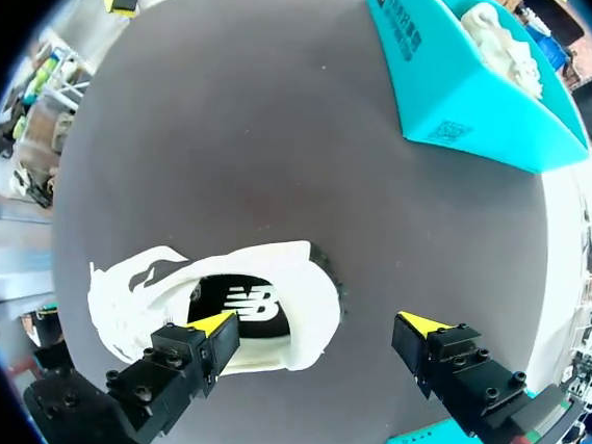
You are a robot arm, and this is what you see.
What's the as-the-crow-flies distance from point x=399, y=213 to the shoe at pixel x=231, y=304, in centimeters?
about 18.1 centimeters

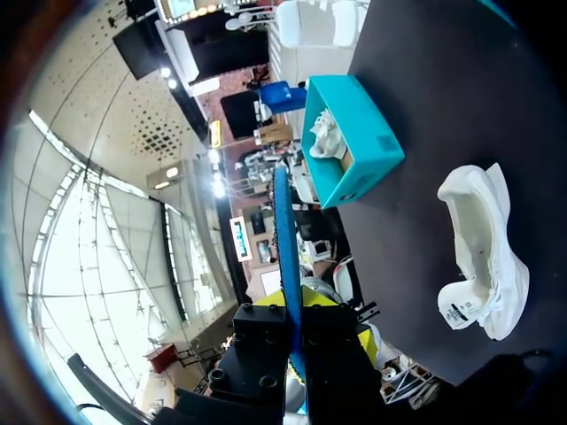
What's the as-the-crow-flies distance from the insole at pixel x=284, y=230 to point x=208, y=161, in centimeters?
about 717.8 centimeters

